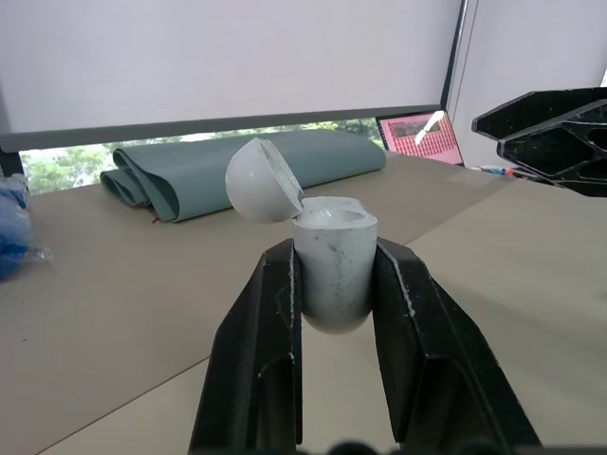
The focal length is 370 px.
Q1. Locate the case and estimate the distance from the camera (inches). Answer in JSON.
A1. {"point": [332, 266], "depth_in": 3.2}

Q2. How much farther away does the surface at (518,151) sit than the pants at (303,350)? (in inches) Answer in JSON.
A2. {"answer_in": null}

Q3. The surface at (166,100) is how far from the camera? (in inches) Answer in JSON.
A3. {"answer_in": 28.2}

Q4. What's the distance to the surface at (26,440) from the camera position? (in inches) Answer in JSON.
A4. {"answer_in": 6.6}

